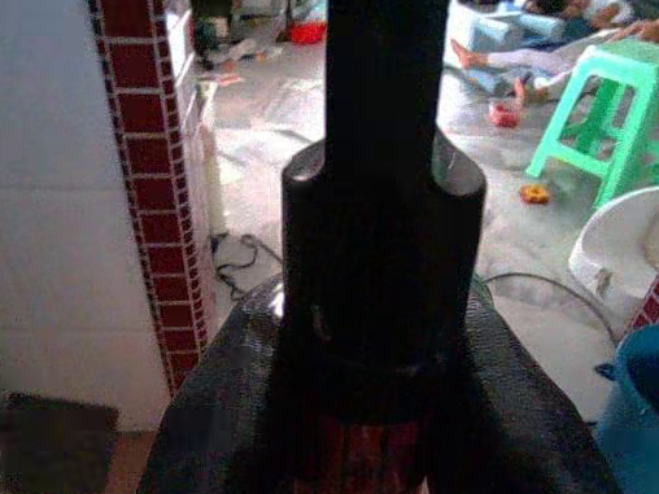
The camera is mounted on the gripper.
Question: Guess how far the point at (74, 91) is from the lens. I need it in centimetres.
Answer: Around 52.7 cm

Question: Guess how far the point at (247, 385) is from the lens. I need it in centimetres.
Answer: Around 6.0 cm

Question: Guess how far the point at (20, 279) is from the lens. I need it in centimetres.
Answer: Around 68.4 cm

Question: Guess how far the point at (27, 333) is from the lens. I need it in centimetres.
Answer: Around 75.2 cm

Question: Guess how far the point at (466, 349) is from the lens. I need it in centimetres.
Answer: Around 6.9 cm

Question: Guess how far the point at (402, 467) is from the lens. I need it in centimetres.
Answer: Around 7.3 cm

